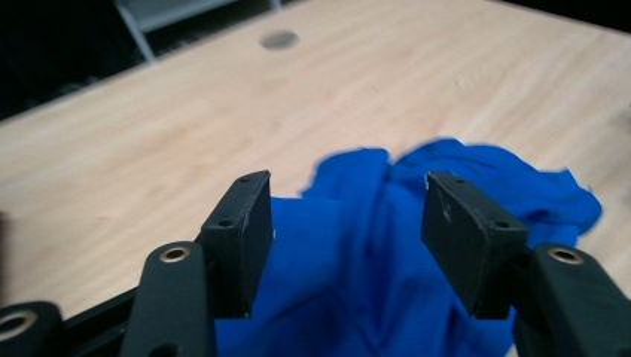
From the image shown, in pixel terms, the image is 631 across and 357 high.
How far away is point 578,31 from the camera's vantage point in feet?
1.125

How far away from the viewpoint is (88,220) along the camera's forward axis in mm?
258

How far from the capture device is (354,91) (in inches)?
12.81

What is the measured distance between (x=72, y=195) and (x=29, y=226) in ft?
0.123

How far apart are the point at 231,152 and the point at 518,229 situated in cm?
25.4

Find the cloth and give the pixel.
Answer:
(372, 246)

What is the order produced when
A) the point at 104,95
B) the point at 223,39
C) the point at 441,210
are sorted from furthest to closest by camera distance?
the point at 223,39 → the point at 104,95 → the point at 441,210

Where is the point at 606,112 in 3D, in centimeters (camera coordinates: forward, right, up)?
(26.2, 23.9, 5.4)

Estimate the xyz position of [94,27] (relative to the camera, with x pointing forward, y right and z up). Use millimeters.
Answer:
(1541, -1063, 729)

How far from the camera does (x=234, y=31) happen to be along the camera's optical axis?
45.8cm

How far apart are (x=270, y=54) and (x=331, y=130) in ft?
0.558

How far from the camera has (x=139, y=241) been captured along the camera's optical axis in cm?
23.8

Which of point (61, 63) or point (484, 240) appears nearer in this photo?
point (484, 240)

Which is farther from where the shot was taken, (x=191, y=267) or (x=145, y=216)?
(x=145, y=216)

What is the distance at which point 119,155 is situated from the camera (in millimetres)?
308

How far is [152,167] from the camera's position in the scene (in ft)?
0.953

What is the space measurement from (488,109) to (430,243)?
0.773 feet

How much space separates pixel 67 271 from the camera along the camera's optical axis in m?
0.229
